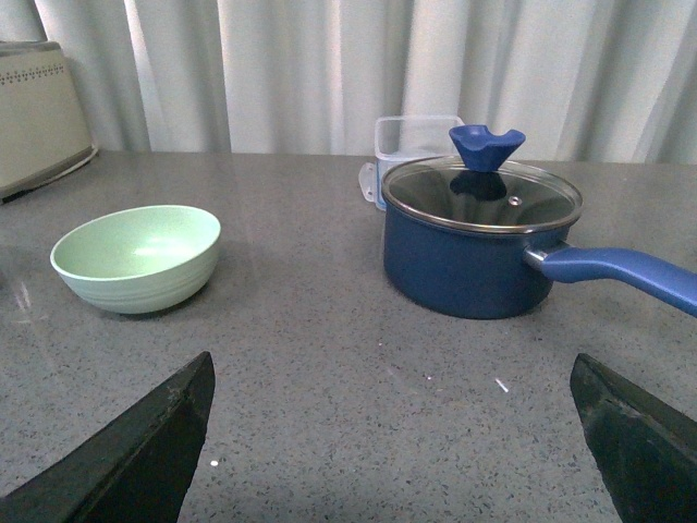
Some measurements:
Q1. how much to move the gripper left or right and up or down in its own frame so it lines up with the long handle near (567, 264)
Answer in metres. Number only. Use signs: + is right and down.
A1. 0.142, 0.077

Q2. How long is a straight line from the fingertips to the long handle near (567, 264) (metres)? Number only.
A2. 0.243

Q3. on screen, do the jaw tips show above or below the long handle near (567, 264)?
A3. below

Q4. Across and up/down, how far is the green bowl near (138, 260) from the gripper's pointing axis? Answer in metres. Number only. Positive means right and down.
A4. -0.217, 0.139

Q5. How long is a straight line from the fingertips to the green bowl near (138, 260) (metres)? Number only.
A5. 0.392

